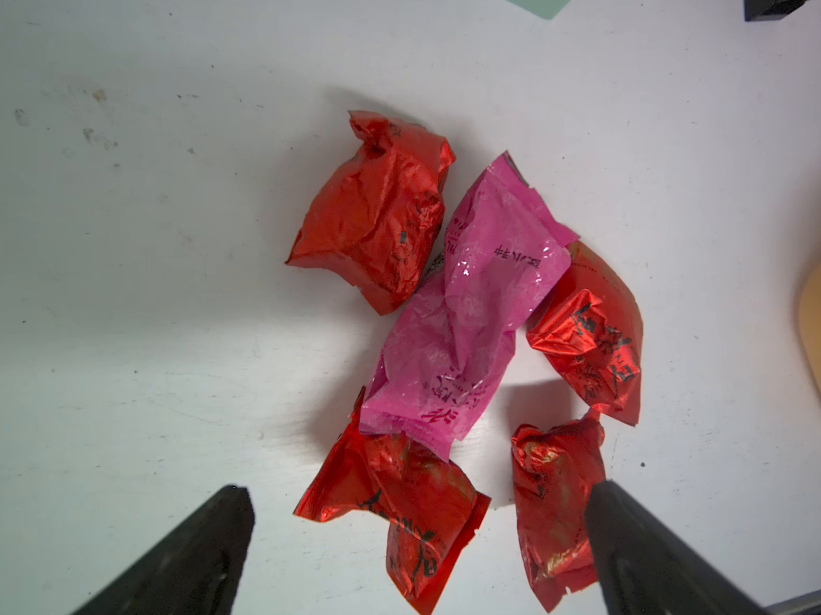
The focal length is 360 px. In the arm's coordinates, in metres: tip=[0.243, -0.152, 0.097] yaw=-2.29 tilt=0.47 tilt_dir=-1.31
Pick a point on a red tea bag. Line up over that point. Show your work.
Red tea bag: pixel (383, 475)
Going straight down, the gripper lands at: (387, 413)
Gap right in the image ≈ -0.004 m
Gap up in the image ≈ -0.023 m
Image right, in the arm's axes = (cos(yaw), sin(yaw)) = (cos(-2.29), sin(-2.29)) = (-0.659, -0.752)
Image up, in the arm's axes = (-sin(yaw), cos(yaw)) = (0.752, -0.659)
Move = gap right · image right + gap up · image up = -0.004 · (-0.659, -0.752) + (-0.023) · (0.752, -0.659) = (-0.015, 0.018) m
Goal = tip + move = (0.243, -0.152) + (-0.015, 0.018) = (0.228, -0.134) m
Distance to move = √((-0.015)² + 0.018²) = 0.023 m
Lined up before moving (within 0.02 m)? 0.023 ≥ 0.02, so no
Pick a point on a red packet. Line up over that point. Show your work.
Red packet: pixel (372, 221)
Going straight down, the gripper lands at: (387, 413)
Gap right in the image ≈ -0.006 m
Gap up in the image ≈ 0.075 m
Image right, in the arm's axes = (cos(yaw), sin(yaw)) = (cos(-2.29), sin(-2.29)) = (-0.659, -0.752)
Image up, in the arm's axes = (-sin(yaw), cos(yaw)) = (0.752, -0.659)
Move = gap right · image right + gap up · image up = -0.006 · (-0.659, -0.752) + 0.075 · (0.752, -0.659) = (0.060, -0.045) m
Goal = tip + move = (0.243, -0.152) + (0.060, -0.045) = (0.303, -0.197) m
Distance to move = √(0.060² + (-0.045)²) = 0.075 m
Lined up before moving (within 0.02 m)? 0.075 ≥ 0.02, so no
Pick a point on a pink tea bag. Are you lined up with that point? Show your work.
Pink tea bag: pixel (450, 343)
Going straight down, the gripper lands at: (387, 413)
Gap right in the image ≈ 0.027 m
Gap up in the image ≈ 0.027 m
Image right, in the arm's axes = (cos(yaw), sin(yaw)) = (cos(-2.29), sin(-2.29)) = (-0.659, -0.752)
Image up, in the arm's axes = (-sin(yaw), cos(yaw)) = (0.752, -0.659)
Move = gap right · image right + gap up · image up = 0.027 · (-0.659, -0.752) + 0.027 · (0.752, -0.659) = (0.003, -0.038) m
Goal = tip + move = (0.243, -0.152) + (0.003, -0.038) = (0.246, -0.190) m
Distance to move = √(0.003² + (-0.038)²) = 0.038 m
Lined up (within 0.02 m)? 0.038 ≥ 0.02, so no
